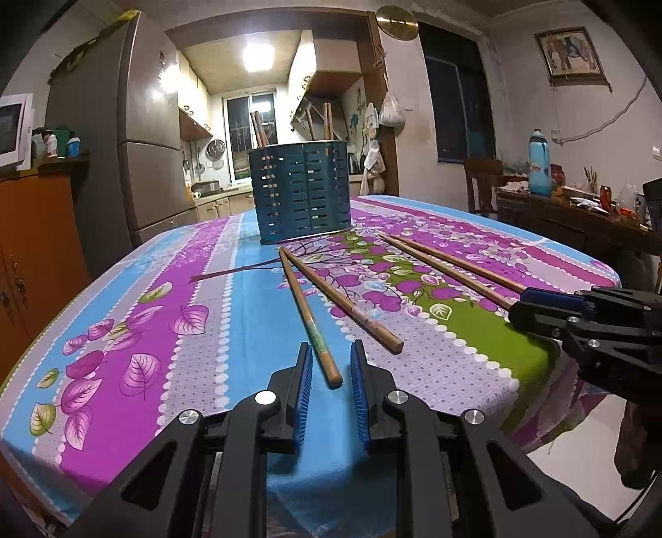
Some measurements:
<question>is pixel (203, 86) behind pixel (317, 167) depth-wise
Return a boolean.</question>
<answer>True</answer>
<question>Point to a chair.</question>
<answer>(482, 182)</answer>
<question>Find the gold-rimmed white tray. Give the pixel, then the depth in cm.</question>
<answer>No gold-rimmed white tray visible</answer>
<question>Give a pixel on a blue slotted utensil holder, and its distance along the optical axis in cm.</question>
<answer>(304, 190), 34.2 cm</answer>
